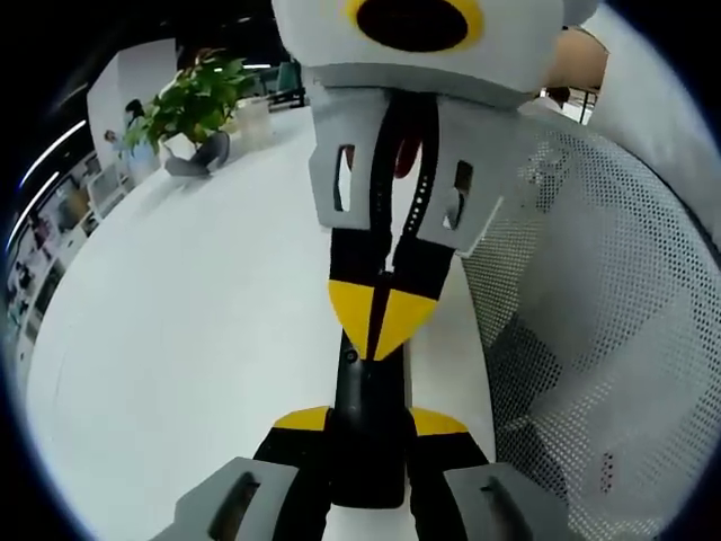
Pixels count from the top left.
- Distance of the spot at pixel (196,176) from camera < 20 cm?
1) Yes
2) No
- 2)
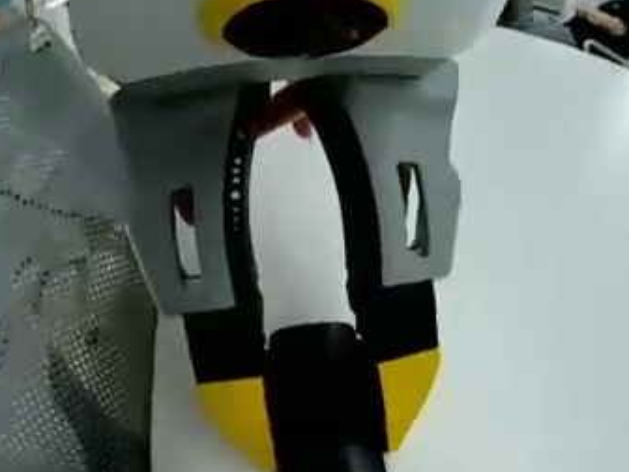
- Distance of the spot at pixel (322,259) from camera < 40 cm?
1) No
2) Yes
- 2)
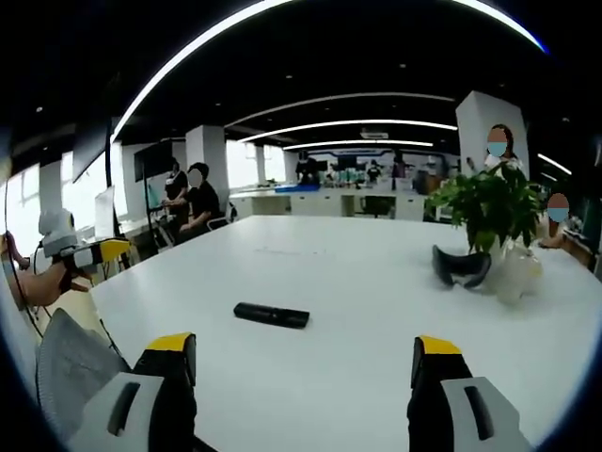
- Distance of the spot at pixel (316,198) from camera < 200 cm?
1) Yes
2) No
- 2)
